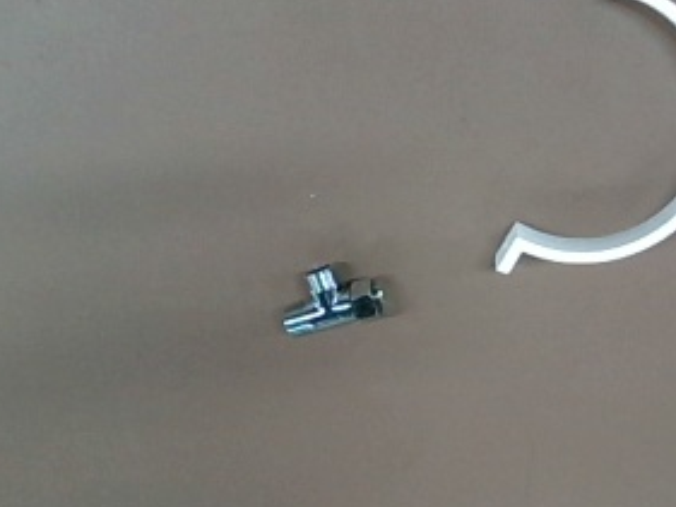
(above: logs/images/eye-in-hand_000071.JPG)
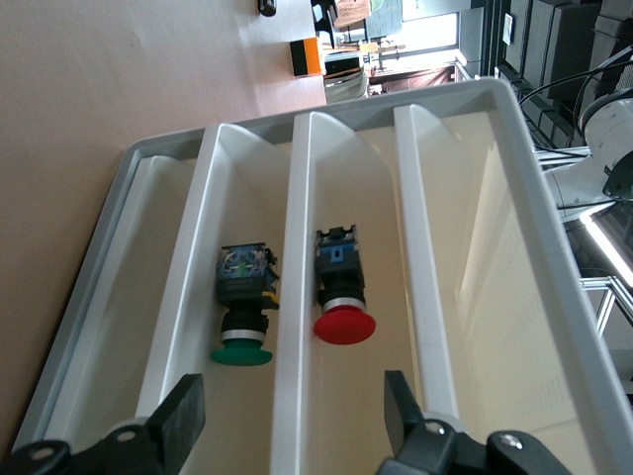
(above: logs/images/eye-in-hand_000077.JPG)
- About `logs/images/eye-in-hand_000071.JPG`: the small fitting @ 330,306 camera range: 0.552 metres
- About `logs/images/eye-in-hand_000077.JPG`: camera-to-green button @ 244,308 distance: 0.248 metres
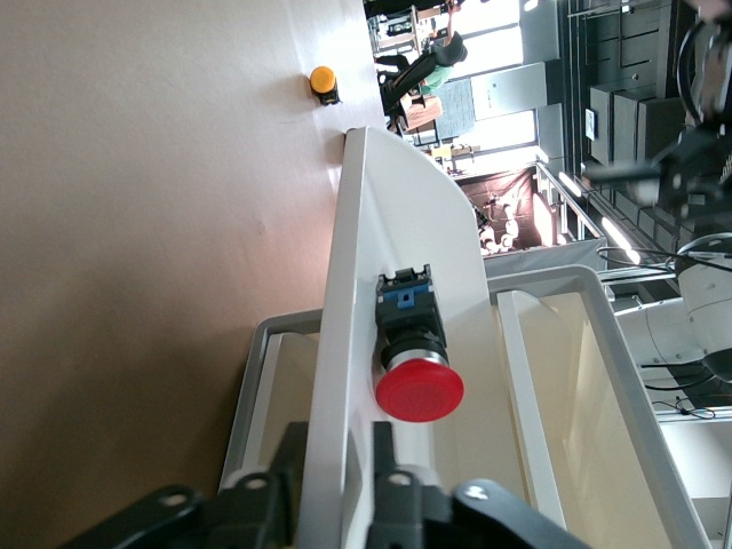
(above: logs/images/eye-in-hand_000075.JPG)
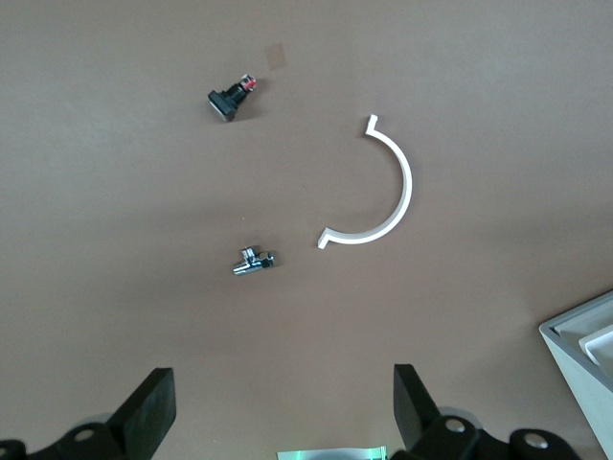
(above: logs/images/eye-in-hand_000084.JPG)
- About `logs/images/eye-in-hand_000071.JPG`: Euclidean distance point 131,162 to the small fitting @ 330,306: 0.146 metres
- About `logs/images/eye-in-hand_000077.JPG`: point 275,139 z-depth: 0.285 metres
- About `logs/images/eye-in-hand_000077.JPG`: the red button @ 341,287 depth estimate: 0.238 metres
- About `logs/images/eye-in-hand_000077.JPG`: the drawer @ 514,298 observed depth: 0.249 metres
